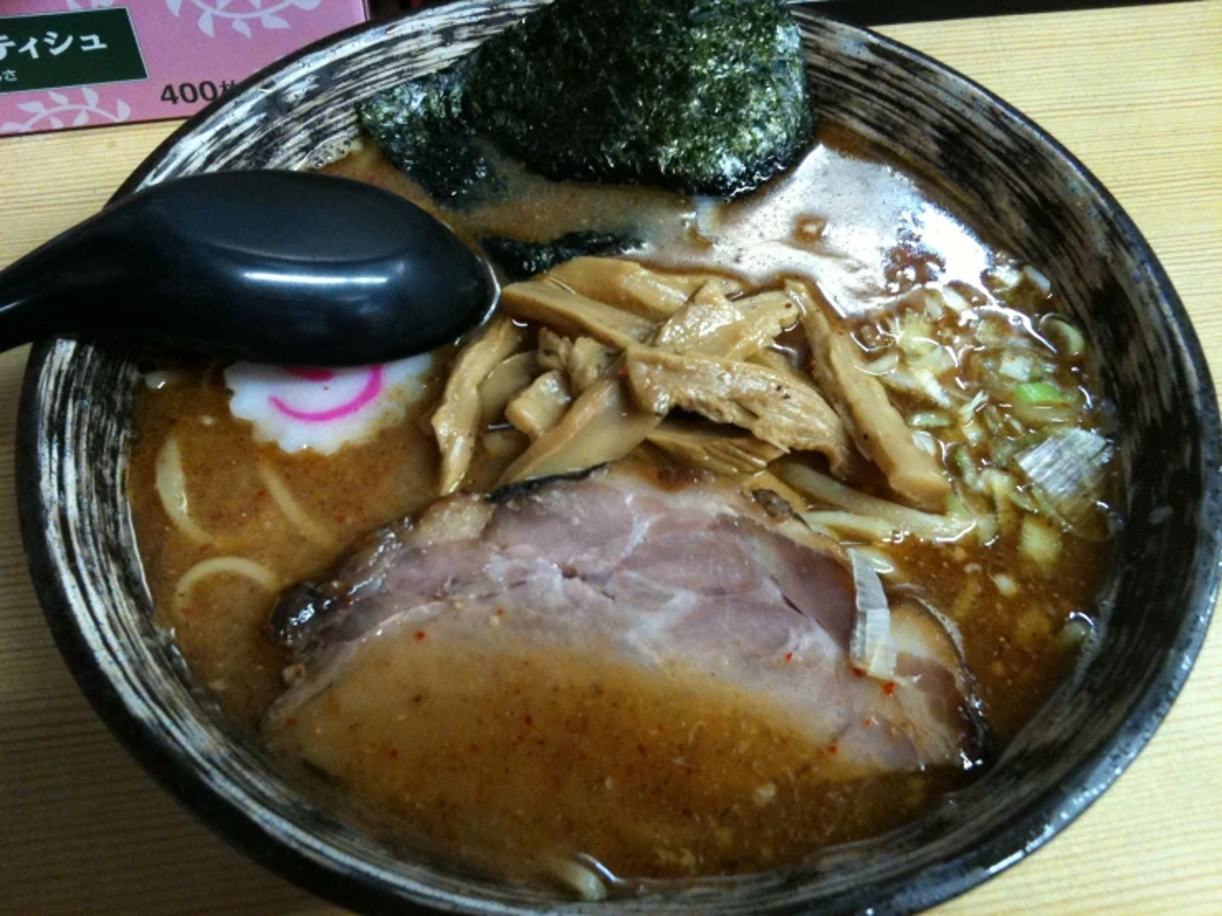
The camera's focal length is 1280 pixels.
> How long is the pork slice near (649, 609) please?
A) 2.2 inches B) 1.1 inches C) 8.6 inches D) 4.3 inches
D)
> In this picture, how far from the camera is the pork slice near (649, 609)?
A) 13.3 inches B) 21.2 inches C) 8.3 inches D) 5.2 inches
C)
